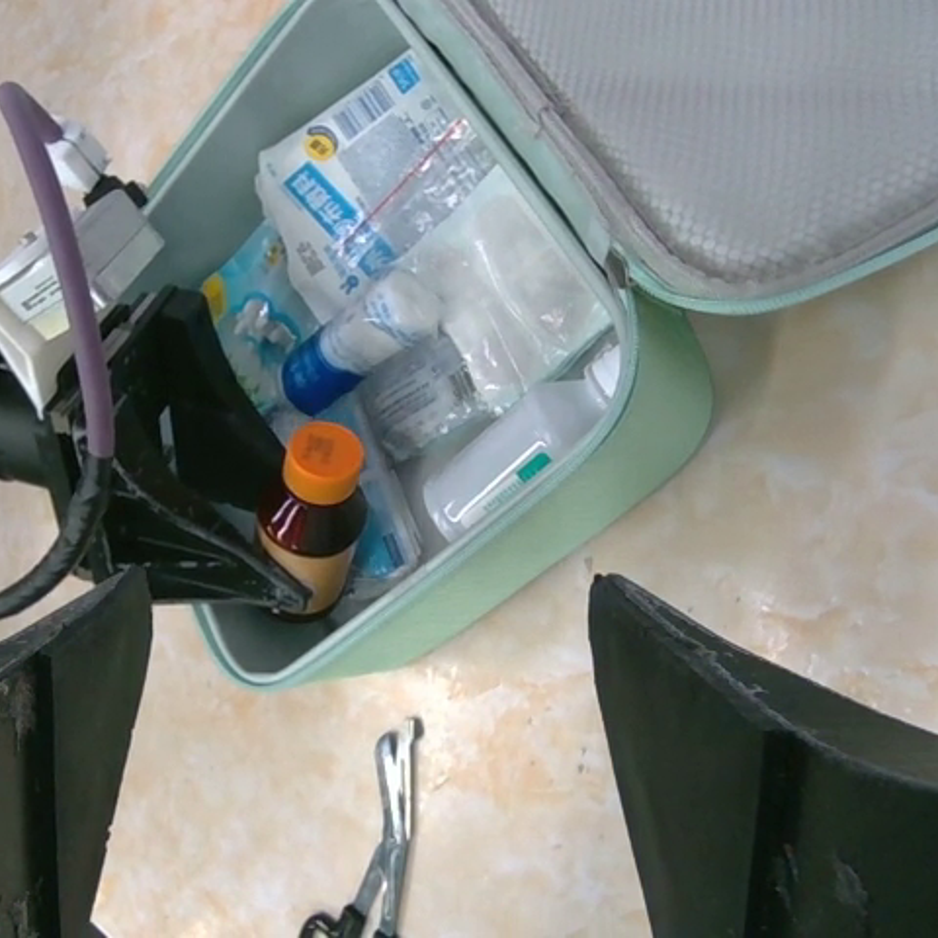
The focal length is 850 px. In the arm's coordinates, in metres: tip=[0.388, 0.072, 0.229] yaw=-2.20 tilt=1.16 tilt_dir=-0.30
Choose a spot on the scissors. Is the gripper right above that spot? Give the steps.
Scissors: pixel (393, 751)
Spot straight below the gripper: (712, 615)
Gap right in the image ≈ -0.151 m
Gap up in the image ≈ -0.063 m
Image right, in the arm's axes = (cos(yaw), sin(yaw)) = (cos(-2.20), sin(-2.20)) = (-0.589, -0.808)
Image up, in the arm's axes = (-sin(yaw), cos(yaw)) = (0.808, -0.589)
Move = gap right × image right + gap up × image up = -0.151 × (-0.589, -0.808) + (-0.063) × (0.808, -0.589) = (0.038, 0.159) m
New position = tip + move = (0.388, 0.072) + (0.038, 0.159) = (0.426, 0.231) m
Length of the move = √(0.038² + 0.159²) = 0.163 m
Lined up (within 0.02 m)? 0.163 ≥ 0.02, so no
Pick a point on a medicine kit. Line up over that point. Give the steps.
Medicine kit: pixel (733, 147)
Spot straight below the gripper: (712, 615)
Gap right in the image ≈ 0.039 m
Gap up in the image ≈ 0.137 m
Image right, in the arm's axes = (cos(yaw), sin(yaw)) = (cos(-2.20), sin(-2.20)) = (-0.589, -0.808)
Image up, in the arm's axes = (-sin(yaw), cos(yaw)) = (0.808, -0.589)
Move = gap right × image right + gap up × image up = 0.039 × (-0.589, -0.808) + 0.137 × (0.808, -0.589) = (0.088, -0.112) m
New position = tip + move = (0.388, 0.072) + (0.088, -0.112) = (0.476, -0.040) m
Length of the move = √(0.088² + (-0.112)²) = 0.142 m
Lined up before moving (within 0.02 m)? 0.142 ≥ 0.02, so no
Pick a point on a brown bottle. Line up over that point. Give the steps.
Brown bottle: pixel (313, 509)
Spot straight below the gripper: (712, 615)
Gap right in the image ≈ -0.118 m
Gap up in the image ≈ 0.038 m
Image right, in the arm's axes = (cos(yaw), sin(yaw)) = (cos(-2.20), sin(-2.20)) = (-0.589, -0.808)
Image up, in the arm's axes = (-sin(yaw), cos(yaw)) = (0.808, -0.589)
Move = gap right × image right + gap up × image up = -0.118 × (-0.589, -0.808) + 0.038 × (0.808, -0.589) = (0.100, 0.073) m
New position = tip + move = (0.388, 0.072) + (0.100, 0.073) = (0.488, 0.145) m
Length of the move = √(0.100² + 0.073²) = 0.124 m
Lined up before moving (within 0.02 m)? 0.124 ≥ 0.02, so no
